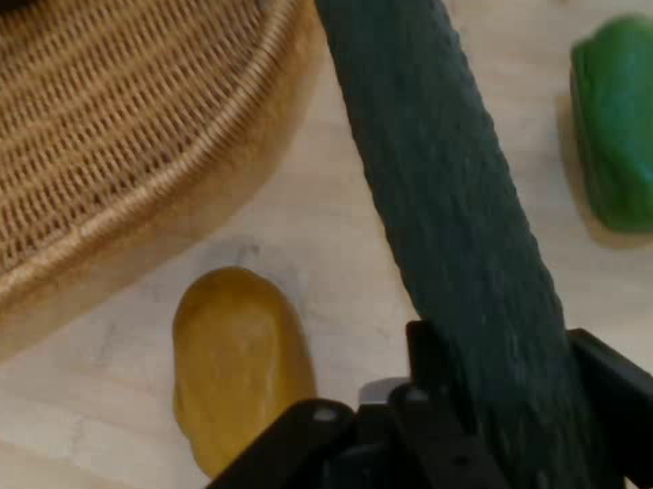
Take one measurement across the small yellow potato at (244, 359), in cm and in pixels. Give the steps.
True size ≈ 6.0 cm
Opposite edges: (174, 392), (303, 332)
Size in the image = √((303 - 174)² + (392 - 332)²) = 142 px
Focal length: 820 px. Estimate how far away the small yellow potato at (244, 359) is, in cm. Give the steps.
Distance = focal length × true size / size in the image = 820 × 6.0 / 142 = 34.6 cm
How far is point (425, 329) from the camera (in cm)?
17.3
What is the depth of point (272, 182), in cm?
40.2
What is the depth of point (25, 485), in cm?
40.7
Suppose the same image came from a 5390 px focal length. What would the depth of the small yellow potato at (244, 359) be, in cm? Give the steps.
Distance = focal length × true size / size in the image = 5390 × 6.0 / 142 = 227.7 cm
